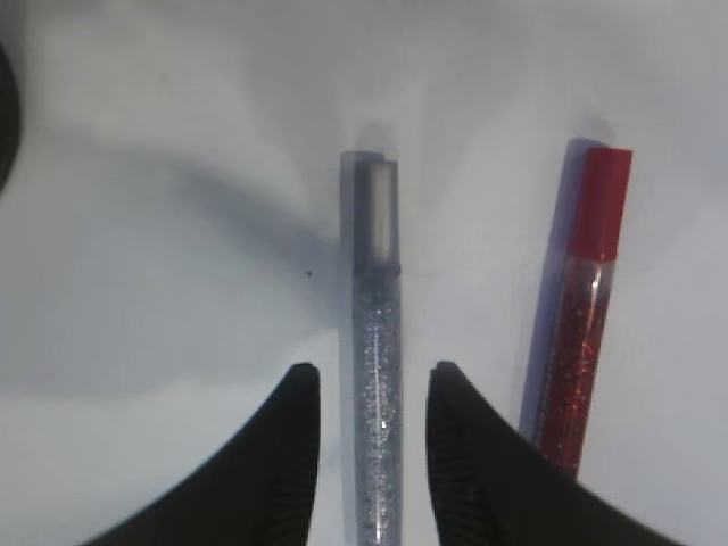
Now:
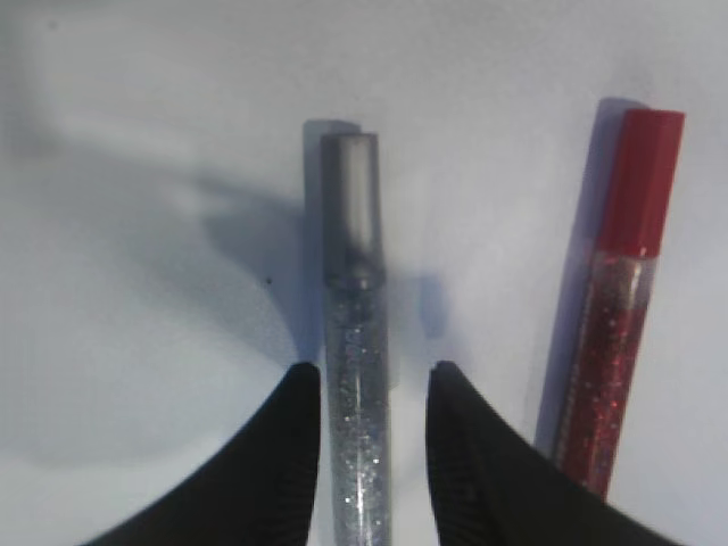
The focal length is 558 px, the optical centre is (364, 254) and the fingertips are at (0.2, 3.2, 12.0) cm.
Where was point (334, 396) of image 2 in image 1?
[358, 365]
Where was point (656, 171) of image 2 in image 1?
[611, 193]
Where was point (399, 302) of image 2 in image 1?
[411, 292]
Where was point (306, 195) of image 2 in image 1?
[341, 207]
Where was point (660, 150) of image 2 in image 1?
[613, 178]
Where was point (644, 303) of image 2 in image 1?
[605, 297]
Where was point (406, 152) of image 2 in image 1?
[419, 176]
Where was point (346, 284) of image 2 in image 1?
[370, 275]
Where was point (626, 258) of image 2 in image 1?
[590, 262]
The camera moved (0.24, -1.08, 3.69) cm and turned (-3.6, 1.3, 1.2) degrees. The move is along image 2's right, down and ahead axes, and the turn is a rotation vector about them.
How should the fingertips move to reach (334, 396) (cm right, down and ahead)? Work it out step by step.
Match in image 1: (358, 365)
Lens distortion: small
Corrected for the turn = (358, 365) rotated by (3.6, -1.3, -1.2) degrees = (347, 329)
Disparity in y = 329 - 396 = -67 px
Pixels from centre = 329 - 254 = 75 px
Depth = (focal length * move down - pixels from centre * move ahead) / disparity = (558 * (-1.08) - 75 * 3.69) / (-67) = (-602.64 - 276.75) / (-67) = -879.39 / (-67) = 13.1 cm
Right of the camera = (x - centre x) * depth / focal length = (334 - 364) * 13.1 / 558 = -0.7 cm
Down from the camera = (y - centre y) * depth / focal length = (396 - 254) * 13.1 / 558 = 3.3 cm
From the fingertips = (right, down, depth) - fingertips = (-0.7, 3.3, 13.1) - (0.2, 3.2, 12.0) = (-0.9, 0.1, 1.1) cm
Between the fingers? maybe
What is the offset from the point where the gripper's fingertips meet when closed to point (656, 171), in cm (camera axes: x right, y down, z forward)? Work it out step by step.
Match in image 1: (611, 193)
Lens distortion: small
Corrected for the turn = (611, 193) rotated by (3.6, -1.3, -1.2) degrees = (596, 153)
Disparity in x = 596 - 656 = -60 px
Pixels from centre = 596 - 364 = 232 px
Depth = (focal length * move right - pixels from centre * move ahead) / disparity = (558 * 0.24 - 232 * 3.69) / (-60) = (133.92 - 856.08) / (-60) = -722.16 / (-60) = 12.0 cm
Right of the camera = (x - centre x) * depth / focal length = (656 - 364) * 12.0 / 558 = 6.3 cm
Down from the camera = (y - centre y) * depth / focal length = (171 - 254) * 12.0 / 558 = -1.8 cm
From the fingertips = (right, down, depth) - fingertips = (6.3, -1.8, 12.0) - (0.2, 3.2, 12.0) = (6.1, -5.0, 0.0) cm
Between the fingers? no
